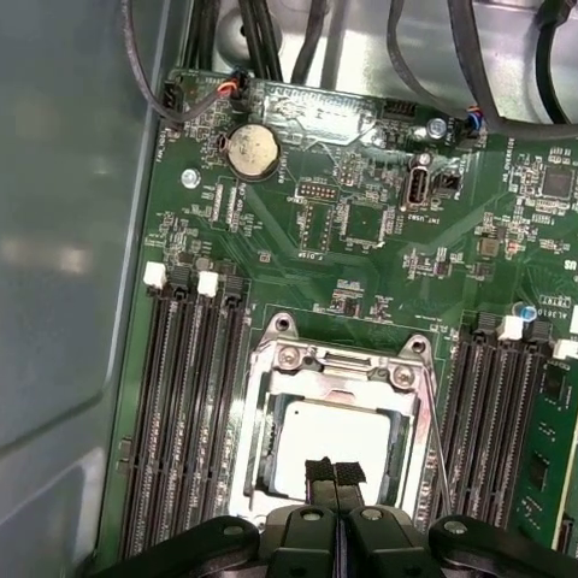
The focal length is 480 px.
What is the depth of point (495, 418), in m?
0.192
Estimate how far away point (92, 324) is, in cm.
16.9
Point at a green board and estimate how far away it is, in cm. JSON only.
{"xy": [319, 237], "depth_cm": 19.3}
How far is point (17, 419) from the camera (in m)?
0.132
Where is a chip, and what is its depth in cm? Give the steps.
Pixel: (558, 183)
Edges: (555, 197), (559, 167)
Span in the image = √((559 − 555)² + (197 − 167)²) = 30 px
Real span ≈ 1.2 cm
Depth = focal length × real span / span in the image = 480 × 1.2 / 30 = 19.2 cm
